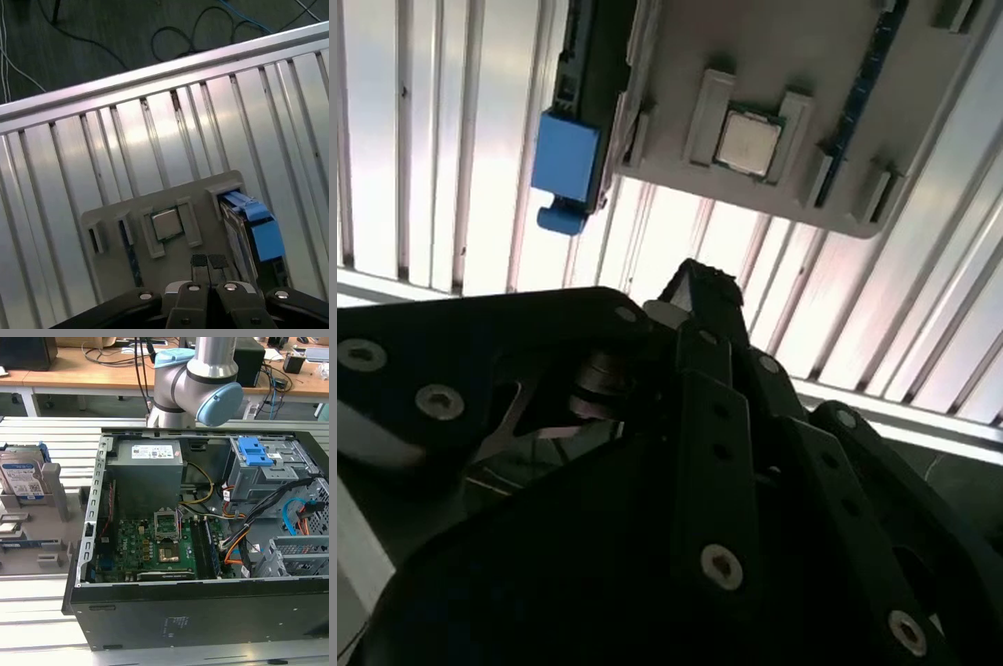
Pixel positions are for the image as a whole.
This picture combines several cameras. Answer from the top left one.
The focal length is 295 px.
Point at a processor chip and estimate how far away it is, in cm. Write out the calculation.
Position in the image: (168, 224)
Edges: (163, 211), (171, 238)
Apparent size = sqrt((171 - 163)^2 + (238 - 211)^2) = 28 px
True size: about 3.4 cm
Depth = focal length * true size / apparent size = 295 * 3.4 / 28 = 35.8 cm
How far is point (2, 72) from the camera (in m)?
1.198
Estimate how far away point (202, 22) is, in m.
1.231
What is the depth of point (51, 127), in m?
0.378
